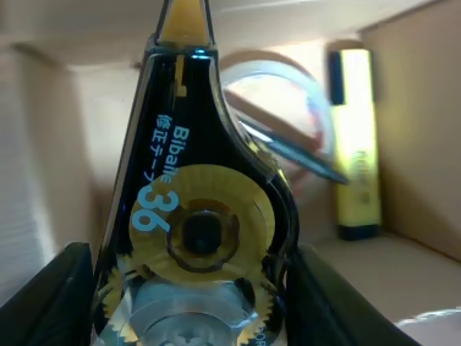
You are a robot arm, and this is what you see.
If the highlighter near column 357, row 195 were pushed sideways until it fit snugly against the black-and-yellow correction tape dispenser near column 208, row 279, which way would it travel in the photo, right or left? left
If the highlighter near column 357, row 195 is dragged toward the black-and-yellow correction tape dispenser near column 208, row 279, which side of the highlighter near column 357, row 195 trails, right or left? right
